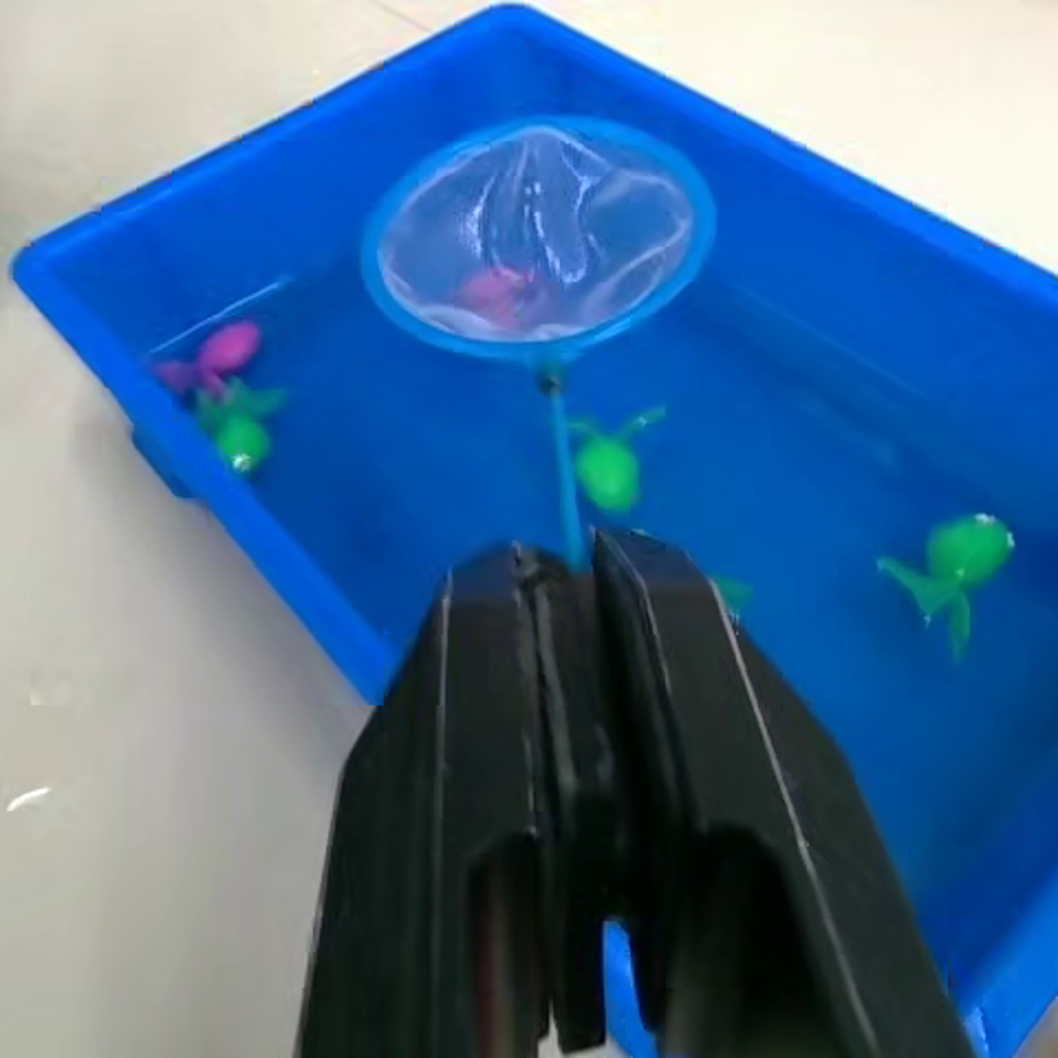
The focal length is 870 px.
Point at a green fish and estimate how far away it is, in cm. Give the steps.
Location: (968, 549)
Edge pixels: (921, 607), (1010, 531)
Apparent size = sqrt((1010 - 921)^2 + (607 - 531)^2) = 117 px
Real size: about 3.0 cm
Distance = focal length * real size / apparent size = 870 * 3.0 / 117 = 22.3 cm
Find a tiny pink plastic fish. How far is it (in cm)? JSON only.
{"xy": [228, 347], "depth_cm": 29.1}
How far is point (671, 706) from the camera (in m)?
0.06
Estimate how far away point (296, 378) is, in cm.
29.1
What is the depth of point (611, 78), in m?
0.27
